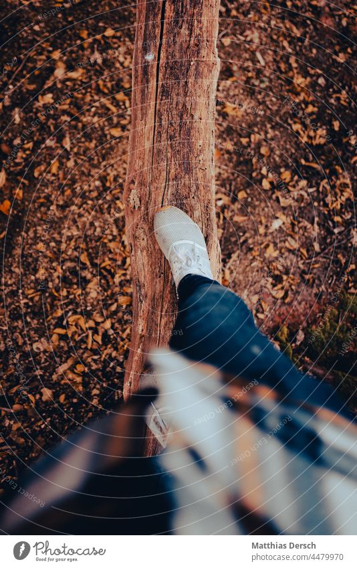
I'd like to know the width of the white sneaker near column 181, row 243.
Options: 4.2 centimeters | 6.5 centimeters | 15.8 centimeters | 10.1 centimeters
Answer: 10.1 centimeters
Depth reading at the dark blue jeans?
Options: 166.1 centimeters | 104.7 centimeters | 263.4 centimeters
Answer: 104.7 centimeters
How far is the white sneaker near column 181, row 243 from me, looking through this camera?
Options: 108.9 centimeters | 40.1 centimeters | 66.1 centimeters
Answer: 108.9 centimeters
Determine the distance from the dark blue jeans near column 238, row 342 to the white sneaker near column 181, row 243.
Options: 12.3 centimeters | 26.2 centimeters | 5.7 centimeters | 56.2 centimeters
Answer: 26.2 centimeters
